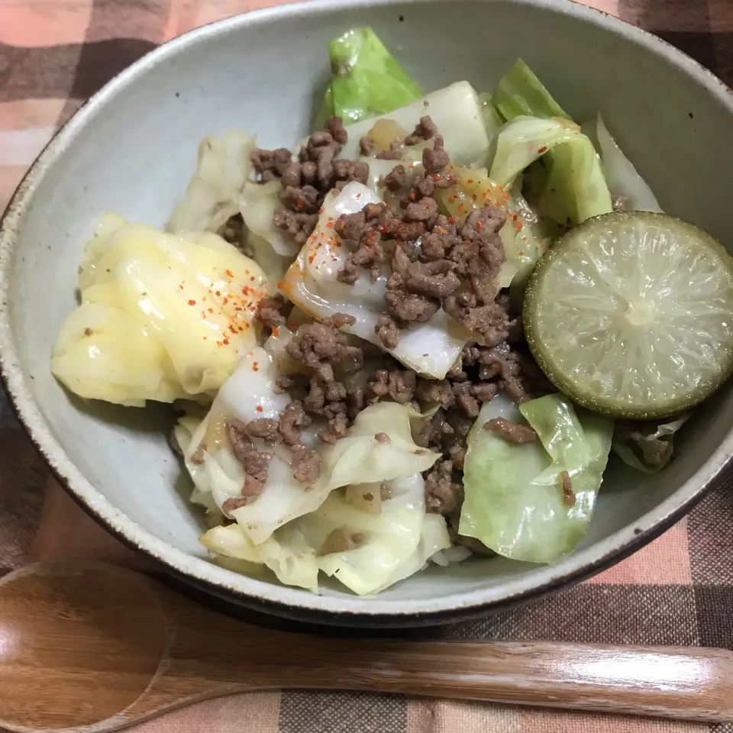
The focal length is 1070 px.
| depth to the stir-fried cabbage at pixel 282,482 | 247 millimeters |
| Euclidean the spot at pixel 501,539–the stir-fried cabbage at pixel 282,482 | 52 millimeters |
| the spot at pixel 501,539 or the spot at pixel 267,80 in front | The spot at pixel 501,539 |
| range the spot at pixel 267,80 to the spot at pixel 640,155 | 103 millimeters |
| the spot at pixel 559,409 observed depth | 247 millimeters |
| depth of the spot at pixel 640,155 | 278 millimeters |
